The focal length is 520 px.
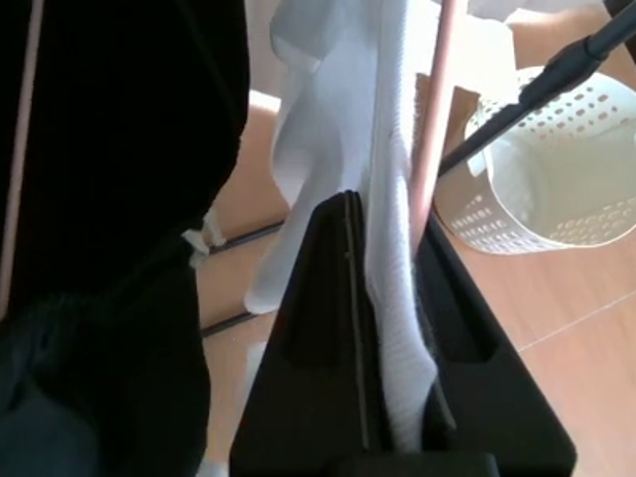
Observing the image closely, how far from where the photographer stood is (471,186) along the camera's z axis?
102.8cm

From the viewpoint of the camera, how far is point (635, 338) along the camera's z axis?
1.265 metres

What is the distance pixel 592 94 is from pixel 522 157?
0.240m

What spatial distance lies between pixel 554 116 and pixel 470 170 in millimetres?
363

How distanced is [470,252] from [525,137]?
13.12 inches

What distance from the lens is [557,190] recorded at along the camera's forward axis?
1.246 m

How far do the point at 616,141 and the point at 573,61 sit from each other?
838 mm

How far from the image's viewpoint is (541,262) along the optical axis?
1282mm

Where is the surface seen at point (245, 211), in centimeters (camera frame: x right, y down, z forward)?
(-16.8, -6.3, 118.7)

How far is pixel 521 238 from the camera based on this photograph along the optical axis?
102.5cm

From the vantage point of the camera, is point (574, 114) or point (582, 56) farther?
point (574, 114)

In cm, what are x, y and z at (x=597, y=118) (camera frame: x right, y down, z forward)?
(64.3, -27.9, 114.7)

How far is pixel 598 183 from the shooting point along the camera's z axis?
1156 millimetres

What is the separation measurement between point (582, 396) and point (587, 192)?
495 mm

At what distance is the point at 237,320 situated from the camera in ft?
3.685

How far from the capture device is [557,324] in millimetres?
1250

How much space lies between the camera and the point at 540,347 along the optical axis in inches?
48.43

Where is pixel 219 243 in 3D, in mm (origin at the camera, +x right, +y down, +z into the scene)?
(-223, 10, 1166)

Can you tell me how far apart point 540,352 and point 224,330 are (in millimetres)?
756
